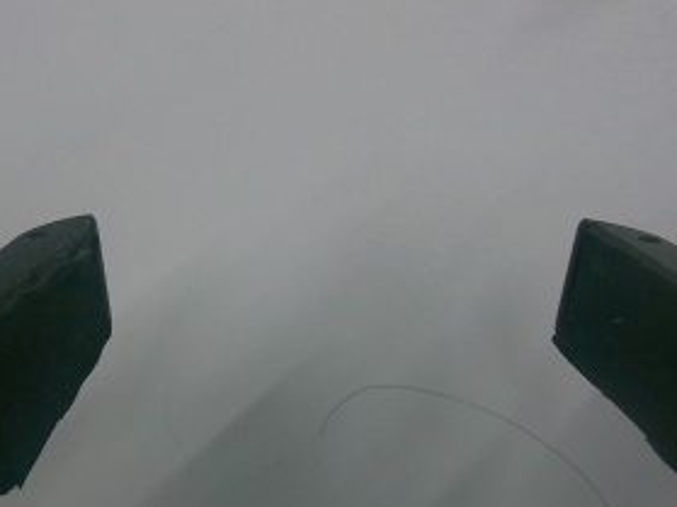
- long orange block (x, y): Not in this picture.
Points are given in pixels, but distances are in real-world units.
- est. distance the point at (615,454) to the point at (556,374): 19 millimetres.
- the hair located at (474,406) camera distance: 120 millimetres.
